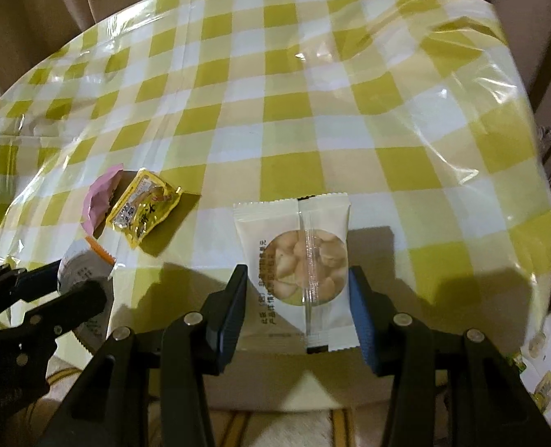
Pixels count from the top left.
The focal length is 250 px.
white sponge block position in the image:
Not in the image.
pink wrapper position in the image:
column 98, row 200
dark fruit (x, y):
No dark fruit in this image.
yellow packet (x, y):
column 143, row 206
